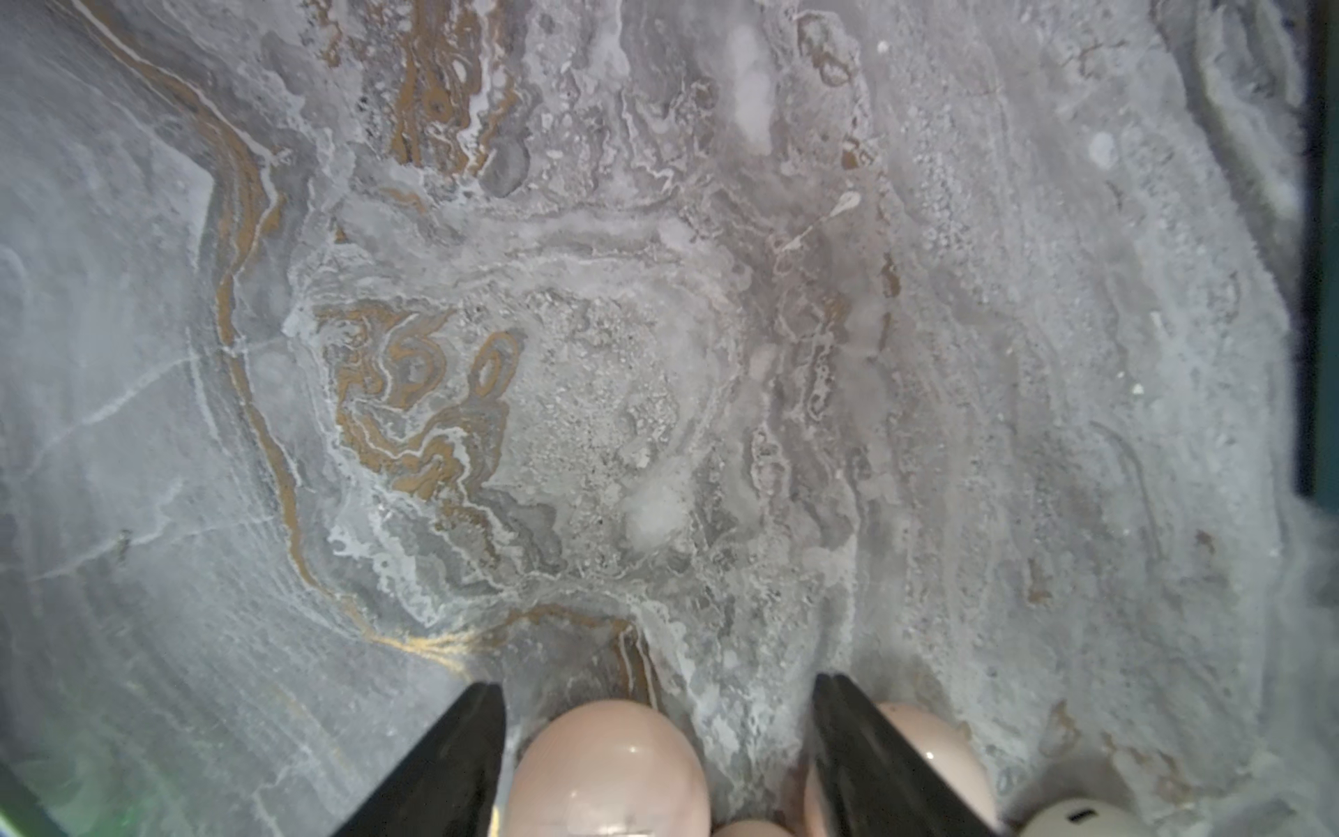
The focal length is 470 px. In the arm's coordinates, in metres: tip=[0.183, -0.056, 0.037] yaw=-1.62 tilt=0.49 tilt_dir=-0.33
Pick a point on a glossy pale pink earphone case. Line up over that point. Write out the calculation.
Glossy pale pink earphone case: pixel (610, 769)
Where the gripper would land: (642, 630)
Gap right in the image ≈ -0.009 m
Gap up in the image ≈ -0.024 m
Image right, in the arm's axes = (cos(yaw), sin(yaw)) = (cos(-1.62), sin(-1.62)) = (-0.049, -0.999)
Image up, in the arm's axes = (-sin(yaw), cos(yaw)) = (0.999, -0.049)
Move = gap right × image right + gap up × image up = -0.009 × (-0.049, -0.999) + (-0.024) × (0.999, -0.049) = (-0.024, 0.010) m
Target = tip + move = (0.183, -0.056) + (-0.024, 0.010) = (0.159, -0.046) m
Distance to move = √((-0.024)² + 0.010²) = 0.026 m
Lined up to begin with (within 0.02 m)? 0.026 ≥ 0.02, so no
